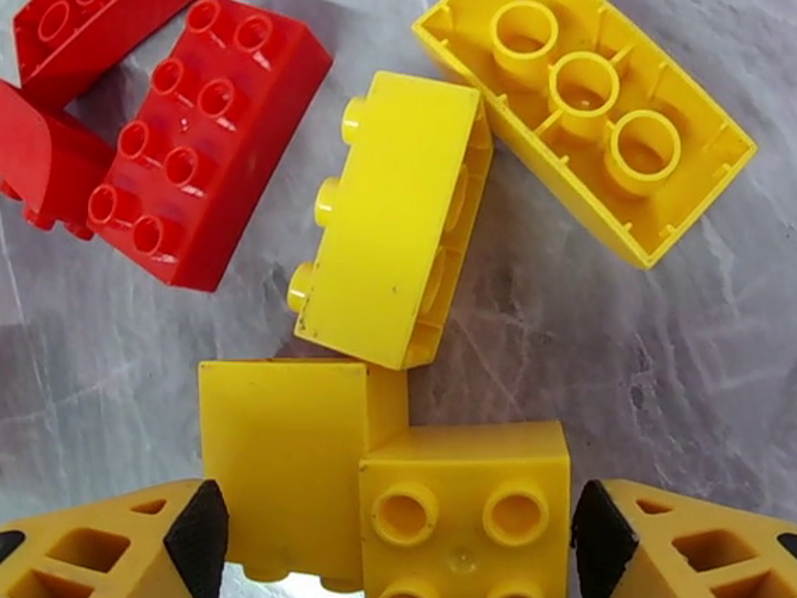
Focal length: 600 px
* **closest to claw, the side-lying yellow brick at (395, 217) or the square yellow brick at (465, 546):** The square yellow brick.
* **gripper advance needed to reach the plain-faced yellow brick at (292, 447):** 0.7cm.
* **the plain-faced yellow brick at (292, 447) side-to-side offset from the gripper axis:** 1.9cm left.
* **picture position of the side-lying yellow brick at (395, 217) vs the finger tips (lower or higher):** Higher.
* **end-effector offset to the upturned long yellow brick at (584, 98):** 3.4cm right, 5.6cm up and 4.8cm forward.
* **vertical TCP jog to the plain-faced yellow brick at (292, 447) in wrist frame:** 0.9cm up.
